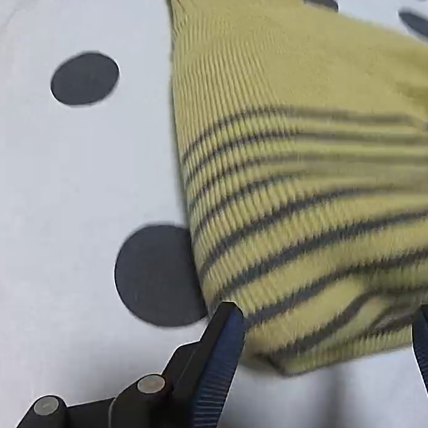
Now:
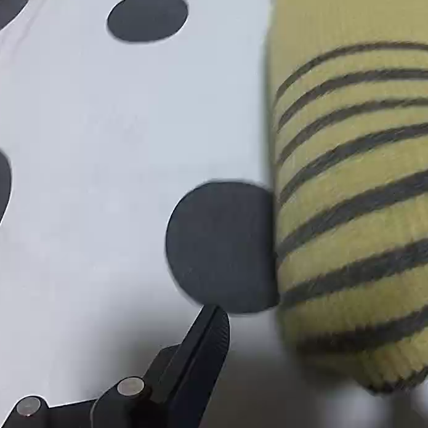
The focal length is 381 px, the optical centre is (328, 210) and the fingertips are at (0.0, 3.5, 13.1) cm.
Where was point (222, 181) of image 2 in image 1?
[154, 224]
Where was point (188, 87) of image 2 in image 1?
[120, 147]
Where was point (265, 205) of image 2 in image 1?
[185, 241]
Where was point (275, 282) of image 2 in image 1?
[202, 298]
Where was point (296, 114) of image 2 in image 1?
[198, 173]
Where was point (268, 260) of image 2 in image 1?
[194, 282]
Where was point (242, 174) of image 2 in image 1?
[168, 218]
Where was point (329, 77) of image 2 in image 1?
[217, 143]
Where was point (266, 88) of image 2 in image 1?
[176, 149]
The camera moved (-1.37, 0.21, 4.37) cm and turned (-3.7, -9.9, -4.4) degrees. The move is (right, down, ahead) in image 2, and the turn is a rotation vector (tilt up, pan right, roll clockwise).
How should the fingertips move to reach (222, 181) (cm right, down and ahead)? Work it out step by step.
Same point in image 1: (154, 224)
Lens distortion: too large to triangulate
Depth ~ 16.4 cm
Right of the camera = (x - centre x) * depth / focal length = (222 - 328) * 16.4 / 381 = -4.6 cm
Down from the camera = (y - centre y) * depth / focal length = (181 - 210) * 16.4 / 381 = -1.2 cm
From the fingertips = (right, down, depth) - fingertips = (-4.6, -1.2, 16.4) - (0.0, 3.5, 13.1) = (-4.6, -4.7, 3.3) cm
Would closing now pinch that exact spot? no
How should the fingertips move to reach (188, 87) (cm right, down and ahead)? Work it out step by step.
Same point in image 1: (120, 147)
Lens distortion: large, but it has little effect on this depth
Without the rotation = (120, 147) rotated by (3.7, 9.9, 4.4) degrees = (202, 114)
Parallax in y = 114 - 87 = 27 px
Pixels from centre = 114 - 210 = -96 px
Depth = (focal length * move down - pixels from centre * move ahead) / parallax = (381 * 0.21 - (-96) * 4.37) / 27 = (80.01 - (-419.52)) / 27 = 499.53 / 27 = 18.5 cm
Right of the camera ~ -7.4 cm
Down from the camera ~ -6.5 cm
From the fingertips = (right, down, depth) - fingertips = (-7.4, -6.5, 18.5) - (0.0, 3.5, 13.1) = (-7.4, -10.0, 5.4) cm
Would closing now pinch that exact spot? no
